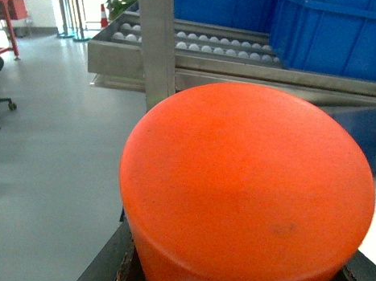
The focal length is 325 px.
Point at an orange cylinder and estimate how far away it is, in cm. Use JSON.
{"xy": [244, 206], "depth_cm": 6.0}
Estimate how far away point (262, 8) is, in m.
1.159
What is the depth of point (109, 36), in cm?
85.2
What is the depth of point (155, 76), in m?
0.691
